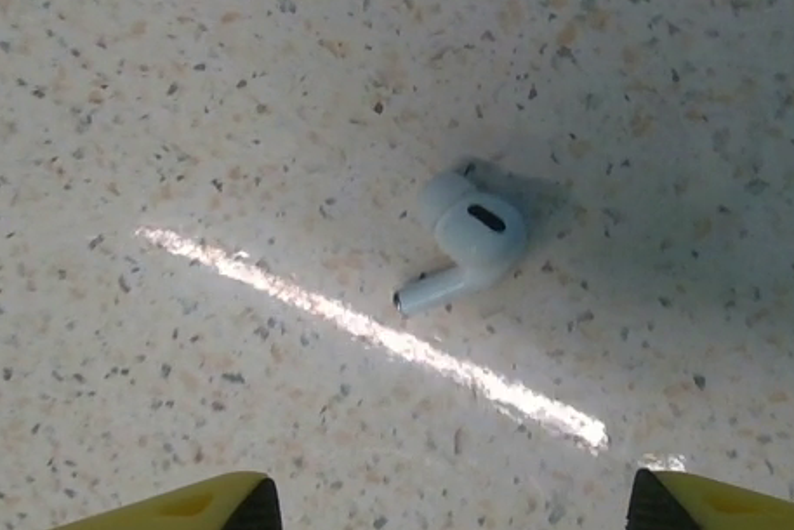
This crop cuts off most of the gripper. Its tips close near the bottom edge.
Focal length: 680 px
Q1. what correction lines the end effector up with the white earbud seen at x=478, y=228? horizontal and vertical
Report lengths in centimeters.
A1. right 0.5, up 2.1

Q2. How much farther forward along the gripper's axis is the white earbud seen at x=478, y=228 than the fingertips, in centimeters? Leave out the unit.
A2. 4.5

